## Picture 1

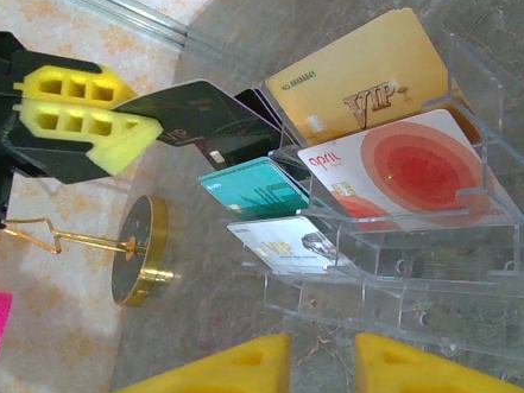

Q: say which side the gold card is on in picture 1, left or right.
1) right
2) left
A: 1
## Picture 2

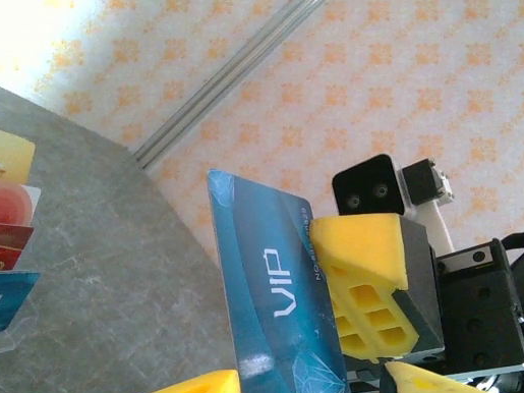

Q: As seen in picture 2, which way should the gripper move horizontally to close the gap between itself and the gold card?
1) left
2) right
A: 1
